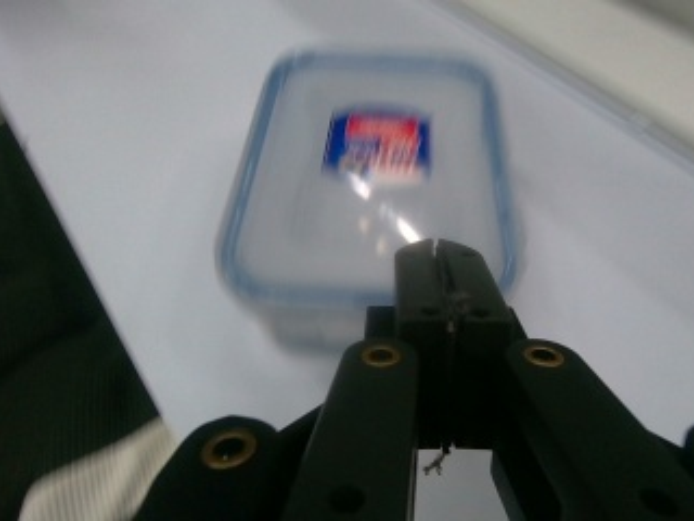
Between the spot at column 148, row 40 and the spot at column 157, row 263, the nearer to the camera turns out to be the spot at column 157, row 263.
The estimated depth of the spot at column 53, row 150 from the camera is 24.3 centimetres.
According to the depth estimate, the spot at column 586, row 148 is 23.2 centimetres from the camera.
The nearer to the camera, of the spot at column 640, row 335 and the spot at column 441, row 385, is the spot at column 441, row 385.
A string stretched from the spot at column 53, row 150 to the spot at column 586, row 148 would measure 26.7 centimetres.
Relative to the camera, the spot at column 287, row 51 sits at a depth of 28.6 centimetres.
